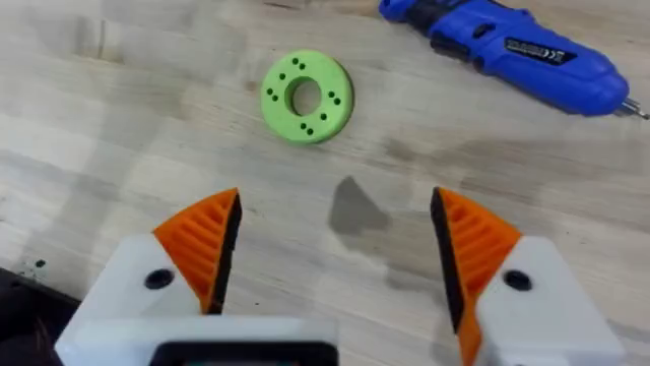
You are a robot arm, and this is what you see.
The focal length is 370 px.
Comparing pixel (29, 106) and the blue electric screwdriver near (508, 56), the more distant object is pixel (29, 106).
The depth at pixel (479, 182) is 33.5 centimeters.
Seen from the camera, pixel (143, 180) lies at a depth of 42.6 centimeters.
From the blue electric screwdriver near (508, 56) to pixel (106, 64) it is 42.6 centimeters.
In this photo, of pixel (333, 165) and pixel (106, 64), the one closer to the camera is pixel (333, 165).
The direct distance between pixel (143, 180) and pixel (141, 102) works out to 8.9 centimeters.
The photo places pixel (141, 102) at a depth of 42.2 centimeters.
The camera is separated from pixel (48, 89) by 45.6 centimeters.
